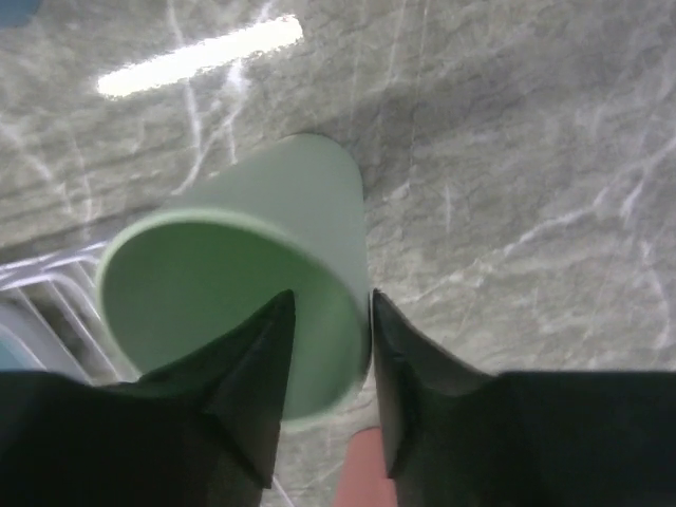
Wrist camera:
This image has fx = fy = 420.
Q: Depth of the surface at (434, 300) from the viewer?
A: Around 26.7 centimeters.
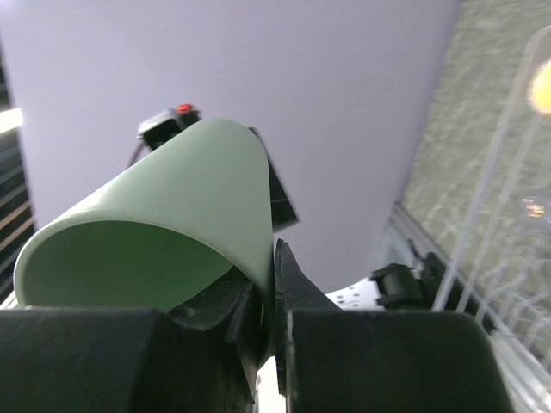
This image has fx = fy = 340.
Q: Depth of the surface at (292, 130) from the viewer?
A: Around 74.8 centimeters.
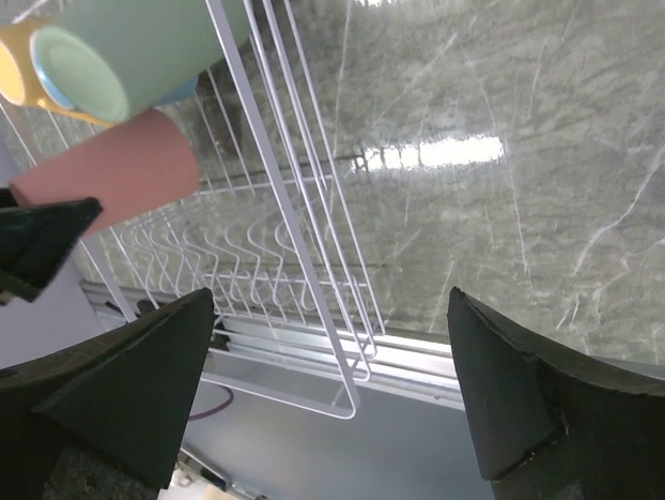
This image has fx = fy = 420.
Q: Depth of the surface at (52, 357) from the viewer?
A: Around 8.9 centimeters.
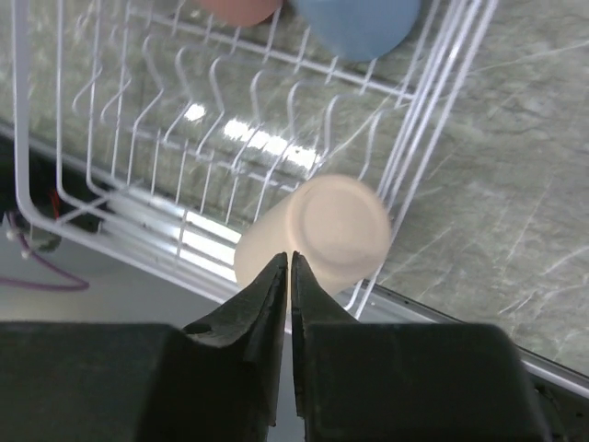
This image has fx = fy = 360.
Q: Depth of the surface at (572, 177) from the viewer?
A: Around 30.2 centimeters.
